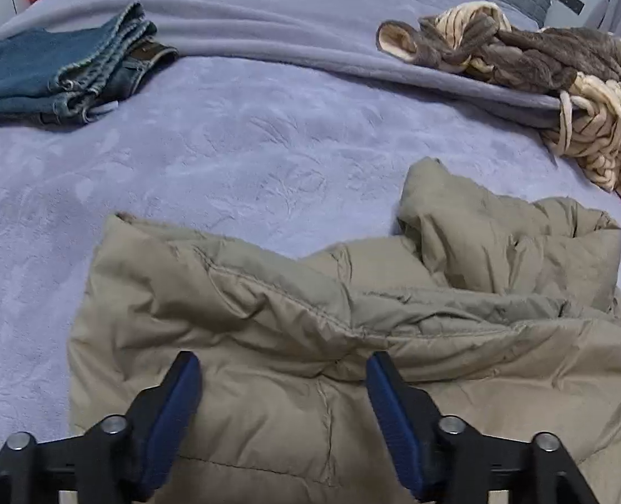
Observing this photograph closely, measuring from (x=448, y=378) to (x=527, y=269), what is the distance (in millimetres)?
125

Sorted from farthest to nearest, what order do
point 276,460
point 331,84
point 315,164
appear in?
point 331,84, point 315,164, point 276,460

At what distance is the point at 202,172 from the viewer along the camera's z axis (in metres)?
0.258

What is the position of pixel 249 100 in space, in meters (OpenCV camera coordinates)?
(-0.061, -0.159, 0.329)

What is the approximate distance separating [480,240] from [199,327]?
0.586 ft

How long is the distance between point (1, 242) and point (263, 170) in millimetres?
223

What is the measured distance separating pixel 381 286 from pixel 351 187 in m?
0.115

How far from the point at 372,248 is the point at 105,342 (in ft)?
0.521

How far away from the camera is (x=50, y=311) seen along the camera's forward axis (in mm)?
170

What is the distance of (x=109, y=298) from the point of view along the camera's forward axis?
11.5 cm

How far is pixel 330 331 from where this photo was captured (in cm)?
12.5

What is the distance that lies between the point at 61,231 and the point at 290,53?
0.339m

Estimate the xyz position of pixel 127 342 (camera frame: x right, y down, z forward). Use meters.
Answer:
(-0.069, 0.034, 0.114)

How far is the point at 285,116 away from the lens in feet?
1.052

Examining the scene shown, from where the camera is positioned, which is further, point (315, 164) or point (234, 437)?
point (315, 164)

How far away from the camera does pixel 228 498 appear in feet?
0.303

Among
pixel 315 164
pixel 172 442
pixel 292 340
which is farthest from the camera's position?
pixel 315 164

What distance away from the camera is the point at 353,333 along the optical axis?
0.127 meters

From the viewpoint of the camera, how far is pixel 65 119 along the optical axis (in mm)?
267

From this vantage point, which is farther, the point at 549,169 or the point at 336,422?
the point at 549,169

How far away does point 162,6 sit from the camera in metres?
0.404

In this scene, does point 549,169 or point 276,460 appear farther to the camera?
point 549,169

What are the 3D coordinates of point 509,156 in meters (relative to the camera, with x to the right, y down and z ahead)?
(0.265, -0.128, 0.388)
